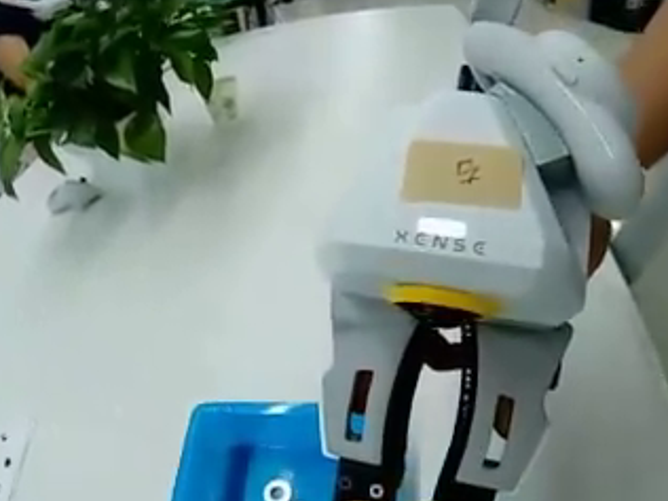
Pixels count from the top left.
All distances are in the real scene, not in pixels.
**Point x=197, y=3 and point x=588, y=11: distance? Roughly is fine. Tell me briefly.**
Best guess: 489 cm.

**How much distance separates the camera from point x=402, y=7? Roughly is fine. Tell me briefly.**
Maybe 148 cm.

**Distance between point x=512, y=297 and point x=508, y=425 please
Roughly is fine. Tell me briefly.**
Best guess: 7 cm.

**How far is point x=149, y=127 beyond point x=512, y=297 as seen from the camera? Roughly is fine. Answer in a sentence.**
It's 44 cm farther away.

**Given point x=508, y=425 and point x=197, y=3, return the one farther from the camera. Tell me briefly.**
Farther: point x=197, y=3

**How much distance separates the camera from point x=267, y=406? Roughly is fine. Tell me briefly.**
26 cm from the camera.

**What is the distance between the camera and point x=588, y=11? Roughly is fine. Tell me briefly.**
Estimated at 378 cm.

